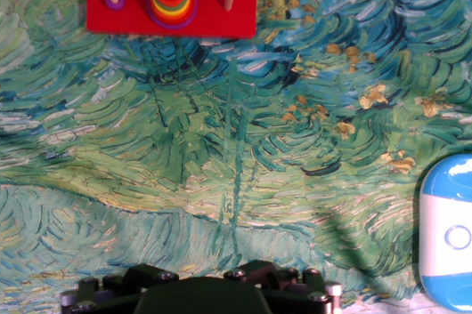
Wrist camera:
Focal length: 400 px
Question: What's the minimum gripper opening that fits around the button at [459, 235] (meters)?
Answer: 0.025 m

